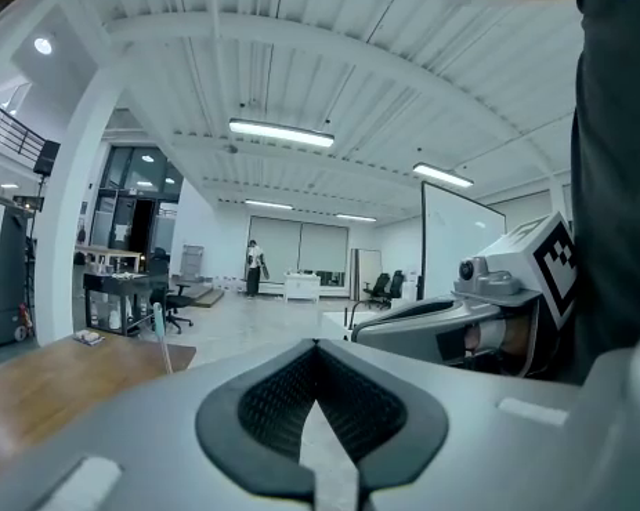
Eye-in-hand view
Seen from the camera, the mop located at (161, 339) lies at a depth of 0.51 meters.
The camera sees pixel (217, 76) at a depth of 1.51 meters.
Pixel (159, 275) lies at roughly 2.40 meters from the camera.
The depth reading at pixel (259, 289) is 5.34 meters.
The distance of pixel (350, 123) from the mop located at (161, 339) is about 2.72 meters.
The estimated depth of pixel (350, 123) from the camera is 2.28 meters.
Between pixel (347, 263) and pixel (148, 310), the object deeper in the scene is pixel (347, 263).
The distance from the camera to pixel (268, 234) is 5.19 meters.
